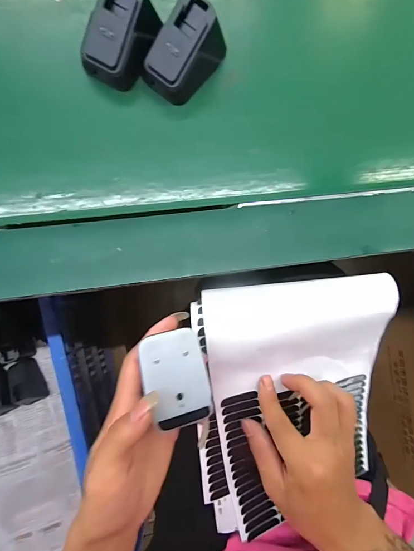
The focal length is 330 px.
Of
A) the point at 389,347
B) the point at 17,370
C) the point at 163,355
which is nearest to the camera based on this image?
the point at 163,355

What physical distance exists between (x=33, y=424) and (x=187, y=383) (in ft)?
1.451

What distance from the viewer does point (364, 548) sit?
0.261 metres

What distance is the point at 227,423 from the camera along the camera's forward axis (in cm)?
30.7

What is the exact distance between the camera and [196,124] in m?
1.282

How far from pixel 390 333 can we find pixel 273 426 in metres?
0.642

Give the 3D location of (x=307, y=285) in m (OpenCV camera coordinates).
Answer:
(0.094, 0.010, 0.298)

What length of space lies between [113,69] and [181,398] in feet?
0.823

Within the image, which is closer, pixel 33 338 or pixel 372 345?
pixel 372 345

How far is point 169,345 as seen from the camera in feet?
0.781

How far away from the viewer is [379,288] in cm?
27.7

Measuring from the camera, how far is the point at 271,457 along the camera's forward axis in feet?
0.928

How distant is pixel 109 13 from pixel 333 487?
0.397m

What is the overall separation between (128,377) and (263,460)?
0.474 feet

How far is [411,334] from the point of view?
0.723 m

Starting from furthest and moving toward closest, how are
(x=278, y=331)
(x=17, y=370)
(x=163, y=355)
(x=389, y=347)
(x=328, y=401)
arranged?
1. (x=389, y=347)
2. (x=17, y=370)
3. (x=278, y=331)
4. (x=328, y=401)
5. (x=163, y=355)

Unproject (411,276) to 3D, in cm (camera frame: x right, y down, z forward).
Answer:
(55.9, 0.4, 85.0)

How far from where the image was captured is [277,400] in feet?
0.948

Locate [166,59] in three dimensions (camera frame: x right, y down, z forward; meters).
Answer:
(-0.029, -0.163, 0.257)

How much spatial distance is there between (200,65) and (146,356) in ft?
0.744

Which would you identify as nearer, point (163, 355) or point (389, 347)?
point (163, 355)

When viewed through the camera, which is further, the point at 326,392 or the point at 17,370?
the point at 17,370

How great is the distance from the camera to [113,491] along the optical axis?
21.1cm
